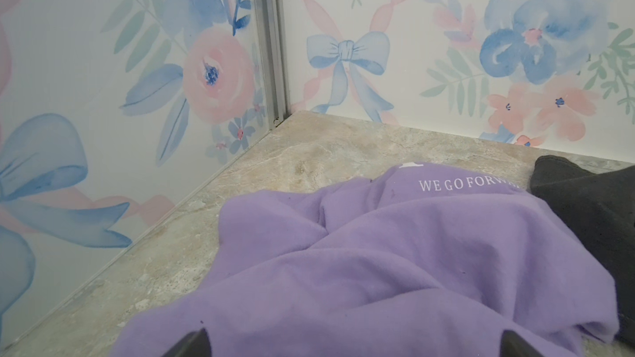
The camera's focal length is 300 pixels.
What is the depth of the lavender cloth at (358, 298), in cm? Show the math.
Physical size ≈ 25.5 cm
Edges: (178, 300), (615, 297)
Size in the image = sqrt((615 - 178)^2 + (300 - 297)^2) = 437 px
Distance from the camera = focal length * physical size / size in the image = 300 * 25.5 / 437 = 17.5 cm
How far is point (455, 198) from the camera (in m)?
0.193
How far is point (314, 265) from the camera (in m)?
0.178
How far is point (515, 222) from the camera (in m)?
0.174
